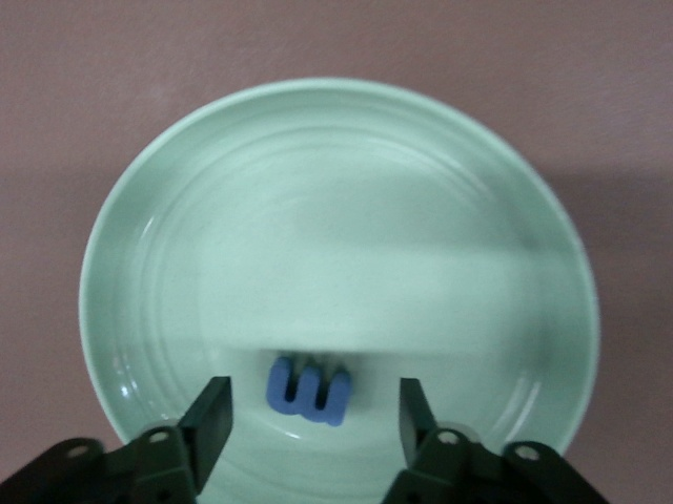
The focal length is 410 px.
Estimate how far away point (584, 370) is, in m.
0.146
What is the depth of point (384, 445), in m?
0.188
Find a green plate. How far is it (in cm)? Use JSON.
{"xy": [189, 210], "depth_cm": 16.8}
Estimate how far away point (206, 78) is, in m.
0.163
